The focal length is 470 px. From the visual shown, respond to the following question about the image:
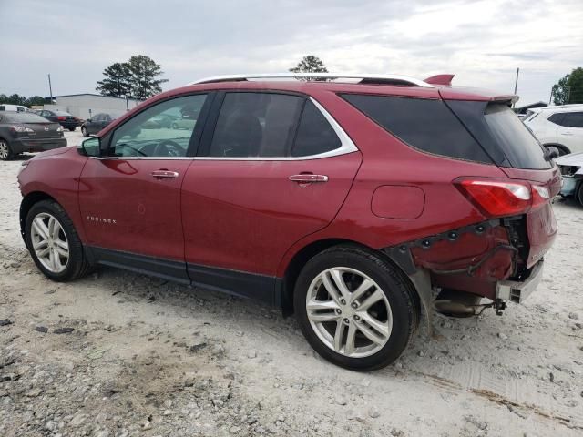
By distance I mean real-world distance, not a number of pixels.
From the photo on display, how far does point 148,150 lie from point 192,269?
1019mm

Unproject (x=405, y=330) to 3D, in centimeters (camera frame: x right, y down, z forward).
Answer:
(66, 65, 268)

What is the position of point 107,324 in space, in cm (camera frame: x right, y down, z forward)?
(-139, 80, 352)

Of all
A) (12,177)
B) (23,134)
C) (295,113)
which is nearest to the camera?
(295,113)

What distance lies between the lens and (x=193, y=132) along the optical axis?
3.44 metres

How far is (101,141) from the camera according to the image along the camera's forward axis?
3.87 meters

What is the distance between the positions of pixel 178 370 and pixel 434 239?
1735mm

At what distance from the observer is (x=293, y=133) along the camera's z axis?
9.88ft

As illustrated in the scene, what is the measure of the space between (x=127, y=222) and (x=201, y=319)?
3.14ft

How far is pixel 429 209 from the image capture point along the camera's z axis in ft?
8.23

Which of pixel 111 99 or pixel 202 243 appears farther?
pixel 111 99

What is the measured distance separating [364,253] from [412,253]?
0.93 feet

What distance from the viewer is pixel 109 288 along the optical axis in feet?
13.9

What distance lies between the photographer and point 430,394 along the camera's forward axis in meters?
2.73

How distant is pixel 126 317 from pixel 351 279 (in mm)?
1874

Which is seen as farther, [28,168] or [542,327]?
[28,168]

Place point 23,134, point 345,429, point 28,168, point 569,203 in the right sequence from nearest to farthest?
point 345,429 < point 28,168 < point 569,203 < point 23,134

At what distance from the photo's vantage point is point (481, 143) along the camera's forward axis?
100.0 inches

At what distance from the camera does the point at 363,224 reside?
2.67 m

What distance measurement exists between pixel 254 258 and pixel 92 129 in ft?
87.1

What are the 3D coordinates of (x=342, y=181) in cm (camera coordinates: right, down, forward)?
(30, -22, 274)

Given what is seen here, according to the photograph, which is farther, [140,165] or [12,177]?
[12,177]

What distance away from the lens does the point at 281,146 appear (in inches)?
120
